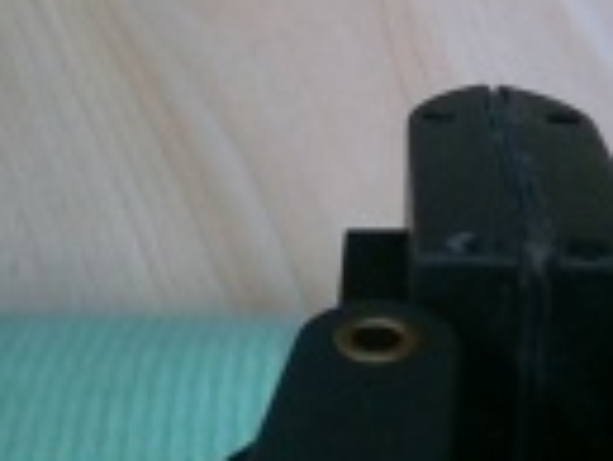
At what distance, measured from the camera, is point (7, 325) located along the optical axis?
159 mm

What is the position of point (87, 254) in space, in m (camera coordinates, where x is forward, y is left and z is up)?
(0.170, 0.034, -0.003)

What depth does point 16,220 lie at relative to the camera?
0.571 feet

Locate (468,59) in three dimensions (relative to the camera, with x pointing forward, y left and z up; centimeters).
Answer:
(17.1, -2.7, 2.9)

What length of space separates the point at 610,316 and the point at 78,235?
114mm

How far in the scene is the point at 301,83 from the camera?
175 millimetres

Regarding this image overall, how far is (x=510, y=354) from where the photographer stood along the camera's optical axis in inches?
2.95

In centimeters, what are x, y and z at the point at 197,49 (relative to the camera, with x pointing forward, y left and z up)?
(18.0, 1.9, 3.2)

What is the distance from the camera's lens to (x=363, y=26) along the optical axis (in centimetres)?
17.6

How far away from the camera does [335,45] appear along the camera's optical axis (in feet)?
0.577

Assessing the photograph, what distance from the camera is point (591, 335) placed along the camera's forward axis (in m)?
0.074

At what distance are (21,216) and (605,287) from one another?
0.401ft

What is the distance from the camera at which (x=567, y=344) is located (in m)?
0.074

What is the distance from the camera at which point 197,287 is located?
0.164 meters
